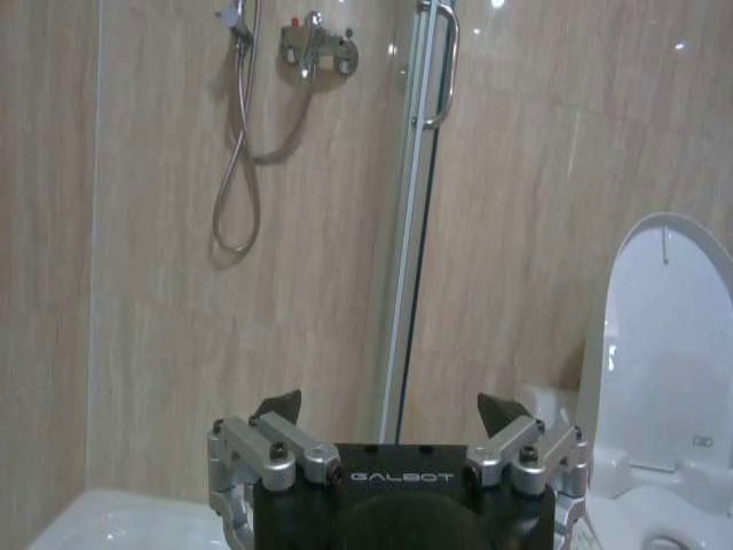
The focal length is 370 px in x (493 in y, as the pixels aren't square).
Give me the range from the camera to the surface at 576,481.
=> about 15.1 centimetres
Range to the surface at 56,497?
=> about 94.6 centimetres
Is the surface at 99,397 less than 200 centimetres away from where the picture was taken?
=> yes
